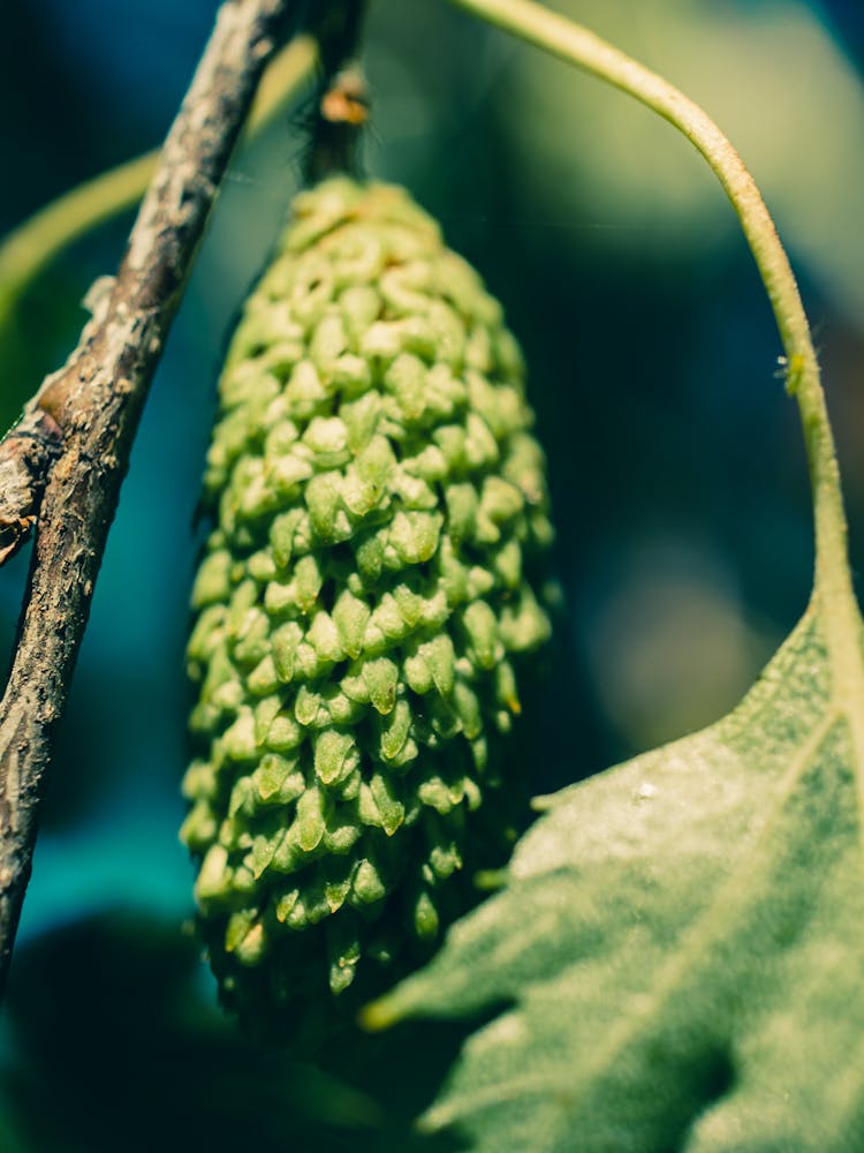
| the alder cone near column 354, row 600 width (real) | 1 centimeter |
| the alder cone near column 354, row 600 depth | 5 centimeters |
